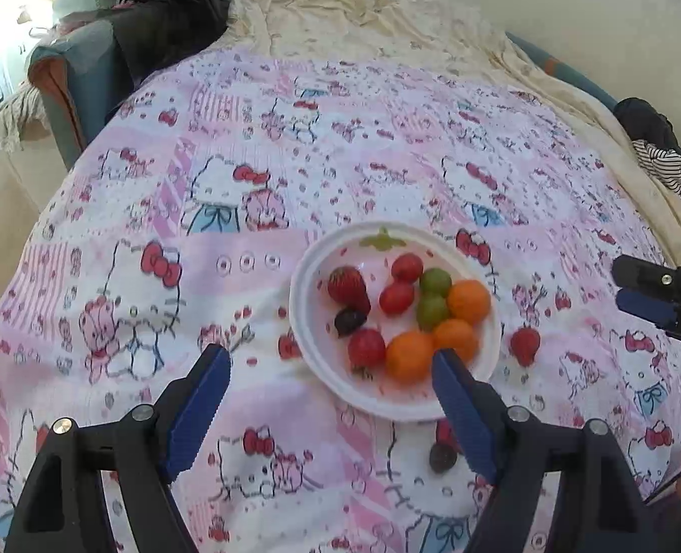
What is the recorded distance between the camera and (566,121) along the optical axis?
2.166ft

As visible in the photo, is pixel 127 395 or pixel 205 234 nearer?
pixel 127 395

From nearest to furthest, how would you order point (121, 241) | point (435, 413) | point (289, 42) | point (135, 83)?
point (435, 413) → point (121, 241) → point (135, 83) → point (289, 42)

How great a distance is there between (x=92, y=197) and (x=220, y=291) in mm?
184

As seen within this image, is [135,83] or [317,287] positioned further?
[135,83]

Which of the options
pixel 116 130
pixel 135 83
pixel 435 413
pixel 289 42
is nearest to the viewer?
pixel 435 413

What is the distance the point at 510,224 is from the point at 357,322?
25.9 cm

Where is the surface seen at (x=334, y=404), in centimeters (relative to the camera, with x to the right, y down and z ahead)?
(-0.4, 9.5, 21.7)

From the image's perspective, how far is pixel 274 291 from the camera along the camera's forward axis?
26.0 centimetres

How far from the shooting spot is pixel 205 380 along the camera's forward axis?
0.287ft

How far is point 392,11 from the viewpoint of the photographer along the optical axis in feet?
3.049

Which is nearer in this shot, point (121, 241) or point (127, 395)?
point (127, 395)

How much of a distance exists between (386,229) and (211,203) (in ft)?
0.591

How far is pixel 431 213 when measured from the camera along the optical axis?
1.143 feet

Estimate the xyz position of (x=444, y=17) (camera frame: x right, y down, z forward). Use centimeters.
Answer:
(47.9, -115.0, 96.4)

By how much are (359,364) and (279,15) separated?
1266 millimetres

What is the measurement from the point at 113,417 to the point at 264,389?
11.6 cm

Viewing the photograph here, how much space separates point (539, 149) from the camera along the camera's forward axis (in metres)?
0.526

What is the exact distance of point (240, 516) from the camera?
15.5cm

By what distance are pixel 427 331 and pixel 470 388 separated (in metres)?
0.190

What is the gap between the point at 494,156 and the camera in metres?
0.459

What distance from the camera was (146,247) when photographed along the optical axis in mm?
236

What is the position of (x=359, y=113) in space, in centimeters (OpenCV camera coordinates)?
(3.3, -26.9, 46.3)
